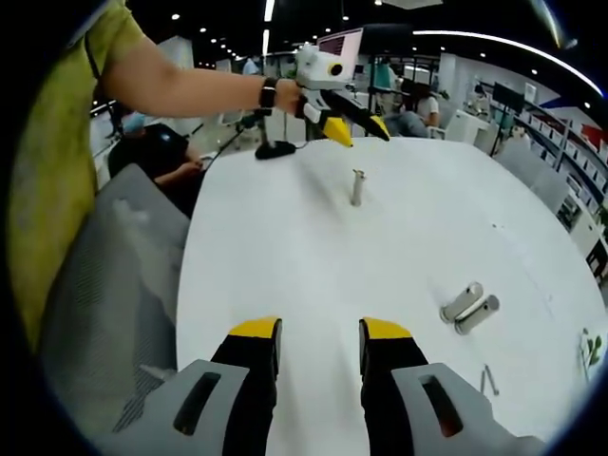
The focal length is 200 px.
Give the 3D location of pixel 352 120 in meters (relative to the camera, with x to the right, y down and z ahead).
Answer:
(0.065, -0.181, 0.287)

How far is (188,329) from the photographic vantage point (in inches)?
7.31

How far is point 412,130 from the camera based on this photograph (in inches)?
63.95

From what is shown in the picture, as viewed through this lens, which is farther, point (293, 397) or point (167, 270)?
point (167, 270)

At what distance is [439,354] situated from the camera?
0.524ft

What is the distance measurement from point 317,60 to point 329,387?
405mm

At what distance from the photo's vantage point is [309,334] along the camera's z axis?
0.627ft

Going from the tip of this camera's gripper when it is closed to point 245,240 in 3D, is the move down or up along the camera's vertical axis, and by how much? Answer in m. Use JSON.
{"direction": "up", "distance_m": 0.049}

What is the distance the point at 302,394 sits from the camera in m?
0.145

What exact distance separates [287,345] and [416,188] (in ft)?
1.270

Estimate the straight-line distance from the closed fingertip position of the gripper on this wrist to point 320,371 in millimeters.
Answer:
82

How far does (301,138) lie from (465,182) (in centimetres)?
176.5

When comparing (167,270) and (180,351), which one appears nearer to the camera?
(180,351)

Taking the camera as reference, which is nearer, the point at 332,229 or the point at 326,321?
the point at 326,321

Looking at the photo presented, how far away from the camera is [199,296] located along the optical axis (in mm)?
219

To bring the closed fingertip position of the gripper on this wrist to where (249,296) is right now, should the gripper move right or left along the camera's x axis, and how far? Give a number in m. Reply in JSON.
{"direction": "left", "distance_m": 0.079}

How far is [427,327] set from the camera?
0.612ft

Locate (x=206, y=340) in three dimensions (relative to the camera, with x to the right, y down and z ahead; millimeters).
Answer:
(-118, 121, 179)

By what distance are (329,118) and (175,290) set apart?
335mm

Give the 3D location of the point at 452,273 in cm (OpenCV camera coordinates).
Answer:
(20.1, 5.9, 23.6)

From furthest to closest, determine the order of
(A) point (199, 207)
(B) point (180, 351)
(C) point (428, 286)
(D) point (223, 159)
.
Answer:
1. (D) point (223, 159)
2. (A) point (199, 207)
3. (C) point (428, 286)
4. (B) point (180, 351)

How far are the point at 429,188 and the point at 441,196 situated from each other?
0.033 m

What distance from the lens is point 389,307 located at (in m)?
0.210

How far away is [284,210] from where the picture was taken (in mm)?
336

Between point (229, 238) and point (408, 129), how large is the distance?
200.5 centimetres

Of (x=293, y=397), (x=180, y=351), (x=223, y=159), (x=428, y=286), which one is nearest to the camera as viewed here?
(x=293, y=397)

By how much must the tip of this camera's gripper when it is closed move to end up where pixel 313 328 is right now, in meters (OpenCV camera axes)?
(-0.004, 0.039, 0.071)
